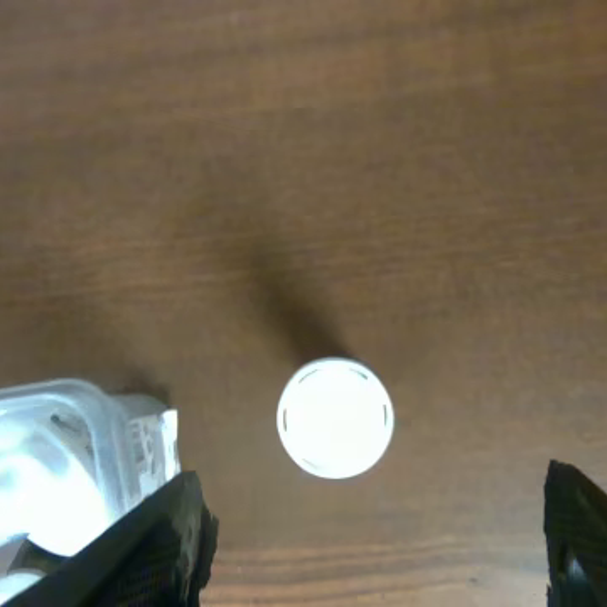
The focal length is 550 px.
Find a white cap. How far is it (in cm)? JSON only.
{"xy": [336, 413], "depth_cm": 16.3}
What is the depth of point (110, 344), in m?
0.31
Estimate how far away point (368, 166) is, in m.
0.31
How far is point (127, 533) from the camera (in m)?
0.07
